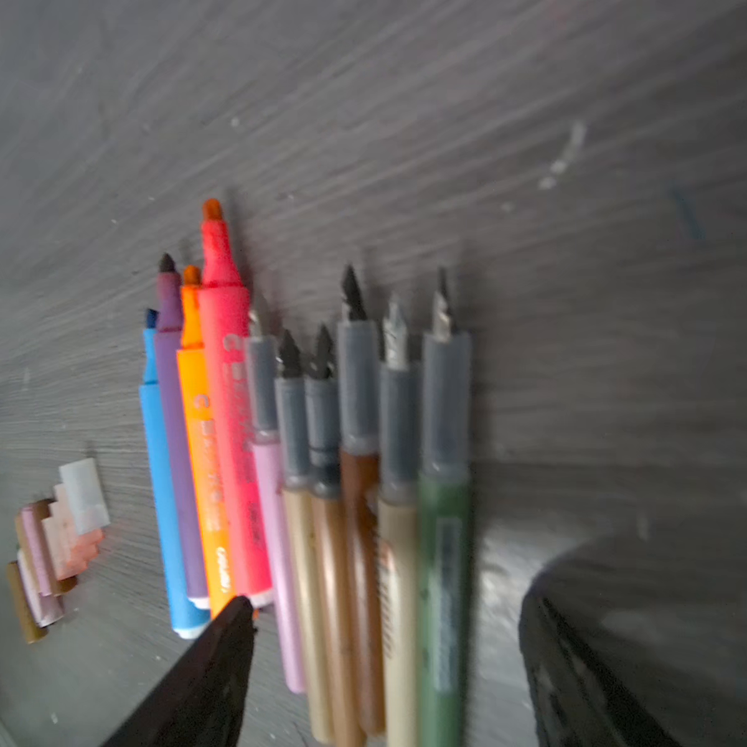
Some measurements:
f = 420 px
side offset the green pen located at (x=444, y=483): 1.3 cm right
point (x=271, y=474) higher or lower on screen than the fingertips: Higher
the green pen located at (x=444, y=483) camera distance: 9.4 cm
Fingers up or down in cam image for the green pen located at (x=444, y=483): Up
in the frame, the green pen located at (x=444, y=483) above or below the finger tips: Above
